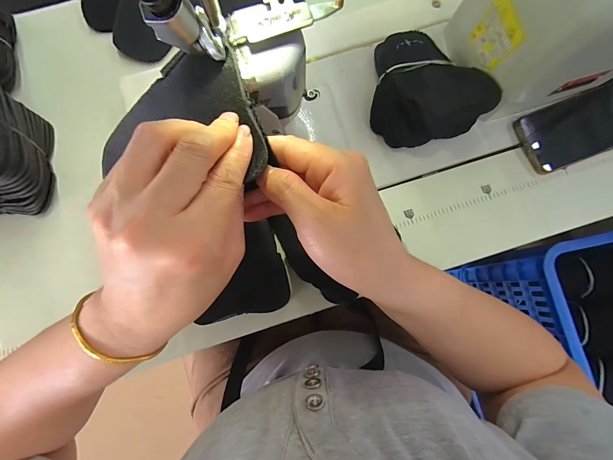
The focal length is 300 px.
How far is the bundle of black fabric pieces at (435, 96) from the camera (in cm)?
33.8
